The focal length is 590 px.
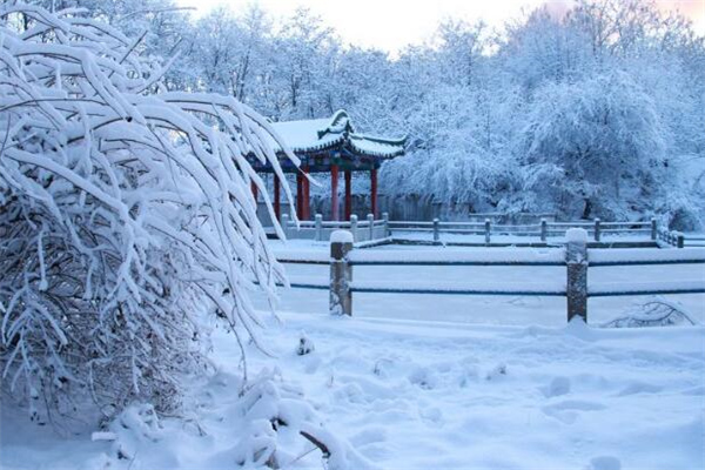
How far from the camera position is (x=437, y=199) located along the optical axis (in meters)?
26.5

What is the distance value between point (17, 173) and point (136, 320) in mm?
739

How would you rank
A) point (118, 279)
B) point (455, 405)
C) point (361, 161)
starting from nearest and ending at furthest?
point (118, 279) < point (455, 405) < point (361, 161)

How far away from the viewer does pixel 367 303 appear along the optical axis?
28.4 feet

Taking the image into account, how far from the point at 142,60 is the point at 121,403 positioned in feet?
5.93

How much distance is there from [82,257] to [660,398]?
3.11 meters

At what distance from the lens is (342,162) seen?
21.6 metres

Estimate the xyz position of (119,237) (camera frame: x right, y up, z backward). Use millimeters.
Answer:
(-940, -12, -2387)

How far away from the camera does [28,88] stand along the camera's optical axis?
219 centimetres

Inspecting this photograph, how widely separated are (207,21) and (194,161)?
37397 millimetres

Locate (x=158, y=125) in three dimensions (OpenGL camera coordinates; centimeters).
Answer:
(-84, 47, -255)

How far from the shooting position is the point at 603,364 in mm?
4160

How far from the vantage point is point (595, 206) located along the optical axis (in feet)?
81.9

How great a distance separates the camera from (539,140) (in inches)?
964

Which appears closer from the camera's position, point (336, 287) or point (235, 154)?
point (235, 154)

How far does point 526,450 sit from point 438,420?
0.52 metres

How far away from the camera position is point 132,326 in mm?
2416

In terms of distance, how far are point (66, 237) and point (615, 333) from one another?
4.27 meters

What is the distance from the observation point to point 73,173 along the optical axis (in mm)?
2186

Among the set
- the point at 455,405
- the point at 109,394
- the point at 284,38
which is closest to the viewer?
the point at 109,394

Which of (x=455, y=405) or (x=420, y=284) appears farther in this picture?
(x=420, y=284)

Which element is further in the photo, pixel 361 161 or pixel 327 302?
pixel 361 161

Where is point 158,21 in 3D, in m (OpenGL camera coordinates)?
(-9.81, 10.76, -29.88)
